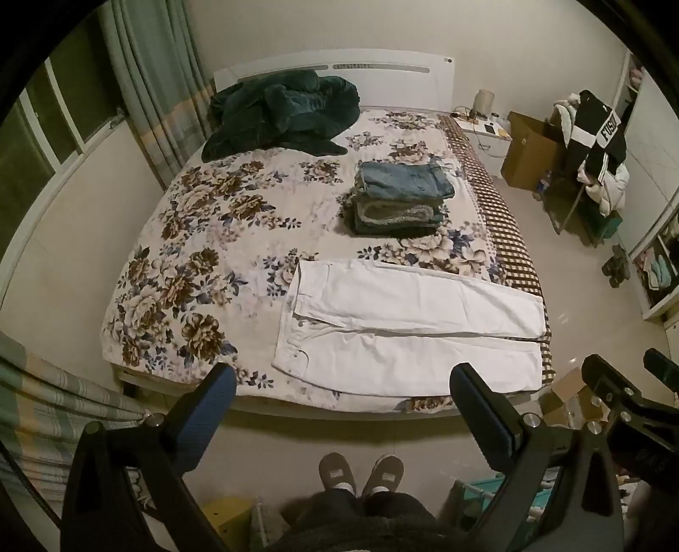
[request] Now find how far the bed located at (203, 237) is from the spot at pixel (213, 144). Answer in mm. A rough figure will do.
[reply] 736 mm
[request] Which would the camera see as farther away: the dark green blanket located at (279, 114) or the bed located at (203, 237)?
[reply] the dark green blanket
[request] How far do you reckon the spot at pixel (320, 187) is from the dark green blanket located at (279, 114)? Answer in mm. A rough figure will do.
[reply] 548 mm
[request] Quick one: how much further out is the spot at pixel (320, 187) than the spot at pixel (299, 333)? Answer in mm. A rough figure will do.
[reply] 313 mm
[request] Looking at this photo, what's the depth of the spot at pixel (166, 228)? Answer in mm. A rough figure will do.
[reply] 985 mm
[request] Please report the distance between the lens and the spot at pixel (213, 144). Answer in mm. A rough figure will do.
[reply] 1234 mm
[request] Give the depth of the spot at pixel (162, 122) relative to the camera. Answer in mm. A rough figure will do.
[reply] 1068 mm
